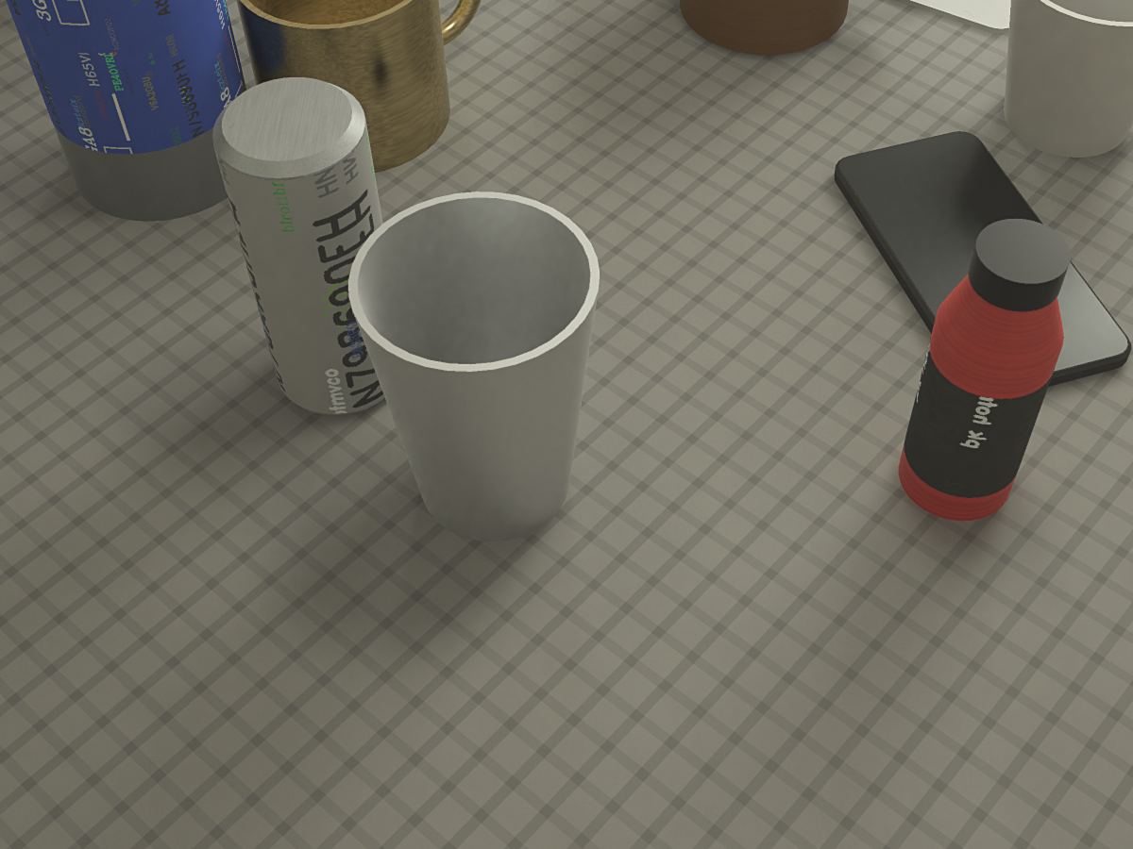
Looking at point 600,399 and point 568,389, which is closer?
point 568,389

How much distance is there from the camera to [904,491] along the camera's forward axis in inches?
22.16

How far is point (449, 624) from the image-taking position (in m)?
0.530

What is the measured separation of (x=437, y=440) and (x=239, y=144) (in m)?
0.121

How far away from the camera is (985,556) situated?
0.543 m

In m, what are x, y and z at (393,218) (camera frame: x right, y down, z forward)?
(-0.060, -0.071, 0.502)

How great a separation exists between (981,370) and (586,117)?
0.286 meters

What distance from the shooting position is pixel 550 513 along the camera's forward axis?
1.820 feet

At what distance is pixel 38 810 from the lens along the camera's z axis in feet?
1.604

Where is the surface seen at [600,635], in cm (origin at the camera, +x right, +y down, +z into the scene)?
(1.2, 7.6, 52.6)

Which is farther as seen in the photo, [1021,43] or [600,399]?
[1021,43]

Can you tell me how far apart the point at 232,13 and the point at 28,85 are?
0.111 metres

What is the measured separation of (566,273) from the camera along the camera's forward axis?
51.1 cm

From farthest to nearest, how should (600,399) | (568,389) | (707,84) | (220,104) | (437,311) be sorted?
(707,84) > (220,104) > (600,399) > (437,311) > (568,389)

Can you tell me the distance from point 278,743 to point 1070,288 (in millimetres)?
373

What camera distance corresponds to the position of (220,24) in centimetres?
62.9

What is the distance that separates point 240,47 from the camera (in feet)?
2.459
